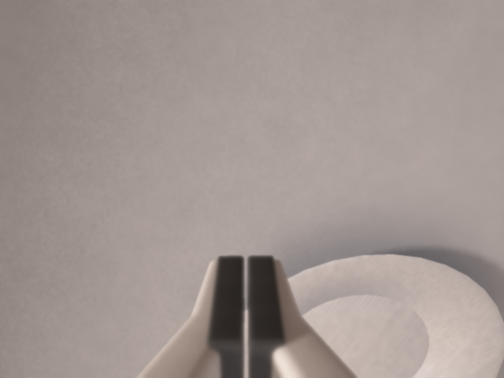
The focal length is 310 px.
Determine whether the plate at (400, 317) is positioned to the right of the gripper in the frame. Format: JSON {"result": true}
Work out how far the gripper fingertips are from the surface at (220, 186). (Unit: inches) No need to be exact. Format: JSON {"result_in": 4}
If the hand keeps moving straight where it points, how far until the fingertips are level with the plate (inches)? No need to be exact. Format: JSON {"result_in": 3}
